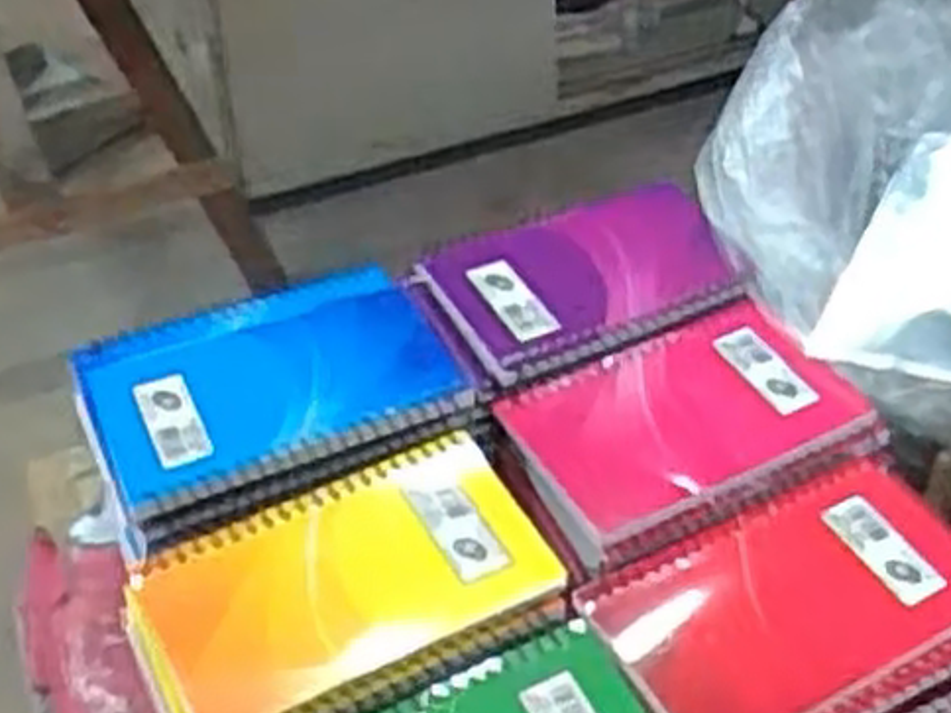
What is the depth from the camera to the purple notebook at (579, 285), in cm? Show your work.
Opposite edges: (454, 331), (712, 230)
Real size across the line of sight ≈ 12.2 cm
Size in pixels = √((712 − 454)² + (331 − 230)²) = 277 px
Focal length ≈ 1440 px
Distance from the camera = focal length × real size / size in pixels = 1440 × 12.2 / 277 = 63.4 cm
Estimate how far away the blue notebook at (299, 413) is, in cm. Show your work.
Opposite edges: (96, 463), (434, 323)
Real size across the line of sight ≈ 14.6 cm
Size in pixels = √((434 − 96)² + (463 − 323)²) = 366 px
Distance from the camera = focal length × real size / size in pixels = 1440 × 14.6 / 366 = 57.4 cm
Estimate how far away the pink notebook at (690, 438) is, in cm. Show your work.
Opposite edges: (539, 520), (850, 384)
Real size across the line of sight ≈ 13.6 cm
Size in pixels = √((850 − 539)² + (520 − 384)²) = 339 px
Distance from the camera = focal length × real size / size in pixels = 1440 × 13.6 / 339 = 57.8 cm
